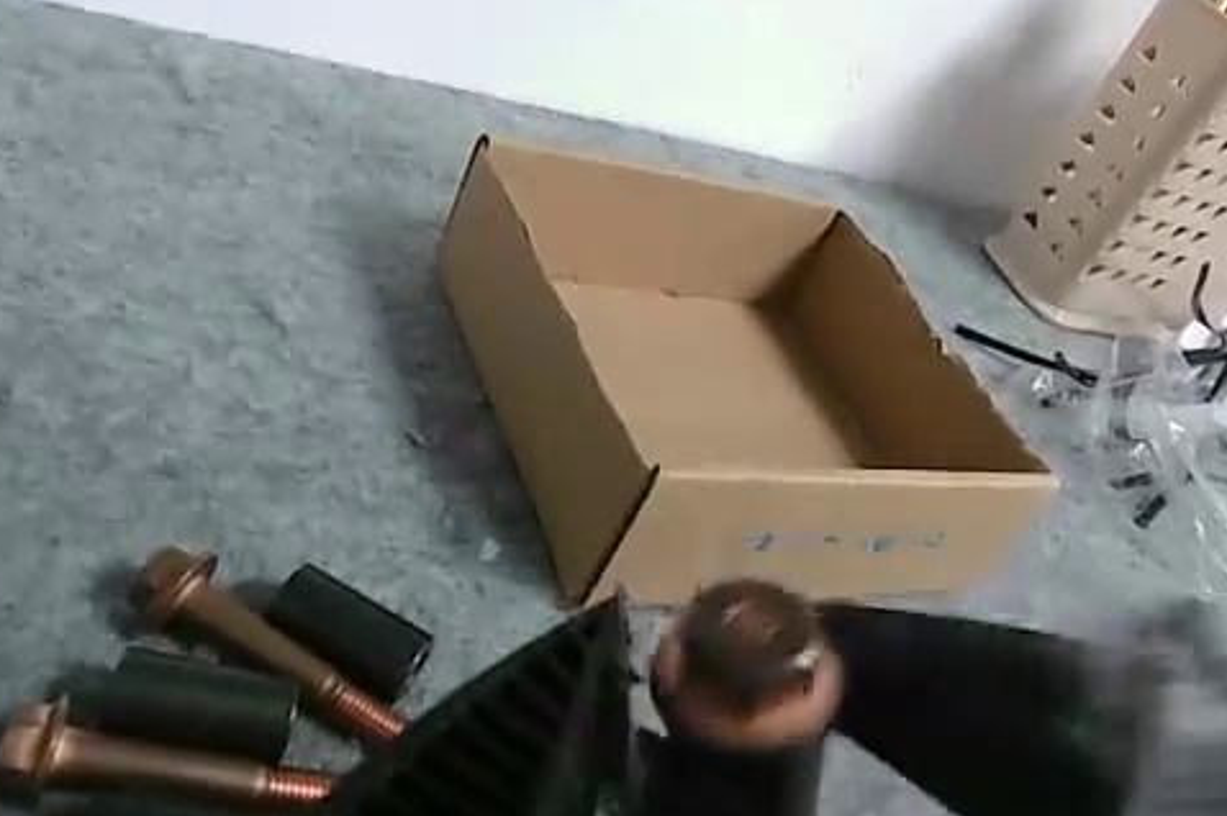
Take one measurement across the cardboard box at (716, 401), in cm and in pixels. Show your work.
Actual span ~ 17.7 cm
Edges: (476, 359), (1034, 458)
Span in the image = sqrt((1034 - 476)**2 + (458 - 359)**2) = 567 px
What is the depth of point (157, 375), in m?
0.295
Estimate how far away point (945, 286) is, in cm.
56.0
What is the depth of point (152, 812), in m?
0.202
